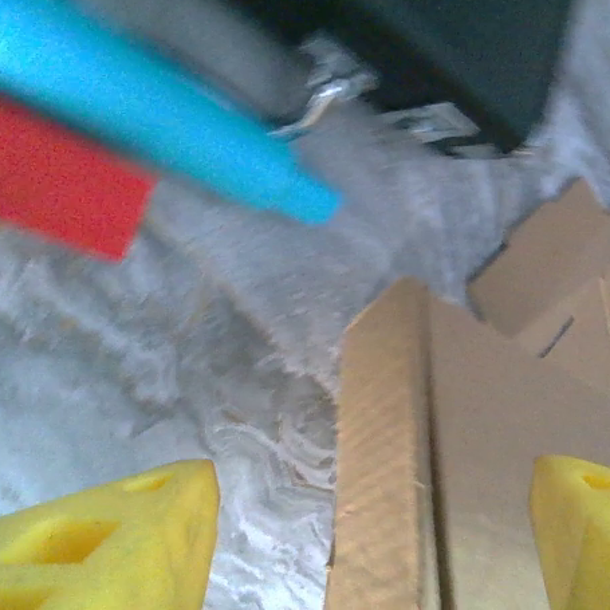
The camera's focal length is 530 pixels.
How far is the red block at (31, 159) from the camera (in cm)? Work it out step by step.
Actual span ≈ 3.1 cm
Edges: (7, 223), (46, 120)
Span in the image = sqrt((46 - 7)^2 + (223 - 120)^2) = 110 px
Depth = focal length * actual span / span in the image = 530 * 3.1 / 110 = 14.9 cm
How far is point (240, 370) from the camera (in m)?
0.233
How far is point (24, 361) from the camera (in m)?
0.178
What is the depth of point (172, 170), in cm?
18.1
